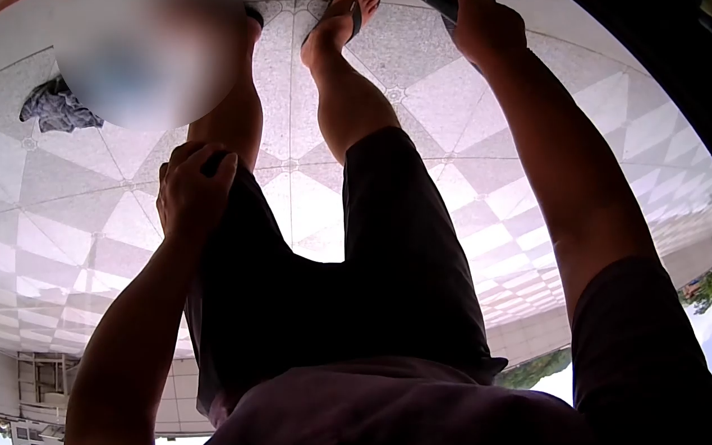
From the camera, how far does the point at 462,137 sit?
1161 millimetres

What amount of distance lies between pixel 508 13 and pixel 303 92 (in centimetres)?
65.3

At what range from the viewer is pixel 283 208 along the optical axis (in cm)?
138.4

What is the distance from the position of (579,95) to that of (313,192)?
1141 mm

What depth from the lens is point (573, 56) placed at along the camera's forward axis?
35.14 inches

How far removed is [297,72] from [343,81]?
314 millimetres

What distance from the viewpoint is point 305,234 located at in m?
1.611

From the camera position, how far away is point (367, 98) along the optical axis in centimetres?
56.7

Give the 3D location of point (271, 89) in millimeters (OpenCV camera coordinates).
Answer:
(-231, -362, 870)

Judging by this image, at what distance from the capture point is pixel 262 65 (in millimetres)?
794

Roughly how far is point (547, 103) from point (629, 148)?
1.801 metres

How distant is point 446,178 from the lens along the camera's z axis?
1.438 meters

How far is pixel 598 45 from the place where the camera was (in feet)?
2.564

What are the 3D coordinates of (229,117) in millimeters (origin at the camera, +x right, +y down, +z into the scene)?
(-205, -170, 515)

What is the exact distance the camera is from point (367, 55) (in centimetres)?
84.1

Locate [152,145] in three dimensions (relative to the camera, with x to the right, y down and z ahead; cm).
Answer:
(-63.1, -24.3, 91.7)

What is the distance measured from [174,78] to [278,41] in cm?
33.7
